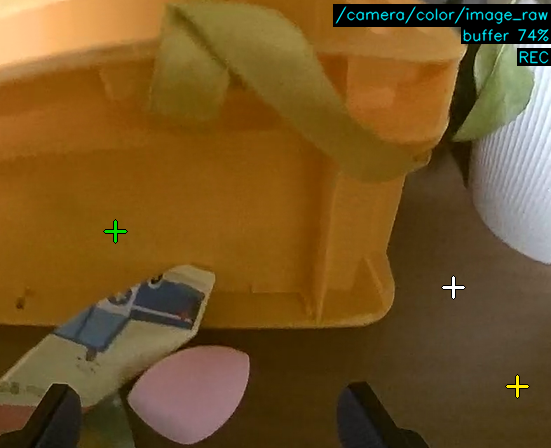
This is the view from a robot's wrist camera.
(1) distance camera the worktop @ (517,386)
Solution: Around 18.4 centimeters
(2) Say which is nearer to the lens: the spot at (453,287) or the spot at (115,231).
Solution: The spot at (115,231)
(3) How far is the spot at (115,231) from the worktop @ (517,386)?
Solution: Around 20.5 centimeters
